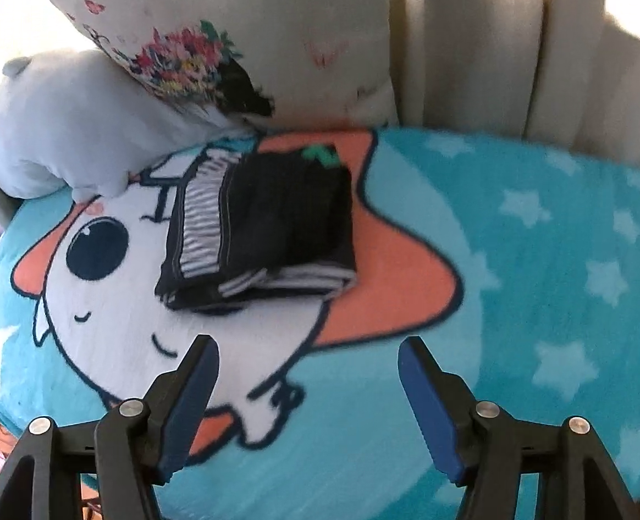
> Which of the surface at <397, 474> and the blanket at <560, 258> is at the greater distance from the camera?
the blanket at <560, 258>
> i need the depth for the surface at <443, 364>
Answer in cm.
roughly 22.0 centimeters
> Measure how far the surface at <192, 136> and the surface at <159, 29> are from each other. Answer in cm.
roughly 16.0 centimeters
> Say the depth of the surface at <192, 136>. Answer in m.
roughly 0.372 meters
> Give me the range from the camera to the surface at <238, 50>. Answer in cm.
roughly 24.6 centimeters
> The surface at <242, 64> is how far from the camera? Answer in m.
roughly 0.262 meters
